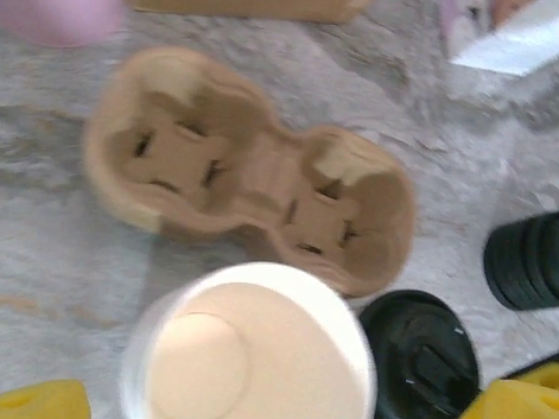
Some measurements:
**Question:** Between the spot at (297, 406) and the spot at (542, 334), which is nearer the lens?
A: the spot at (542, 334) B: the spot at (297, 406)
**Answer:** B

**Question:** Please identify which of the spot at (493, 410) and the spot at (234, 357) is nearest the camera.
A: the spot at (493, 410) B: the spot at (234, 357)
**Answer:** A

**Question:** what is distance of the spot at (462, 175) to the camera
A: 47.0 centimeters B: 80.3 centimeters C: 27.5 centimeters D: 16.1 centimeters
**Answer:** A

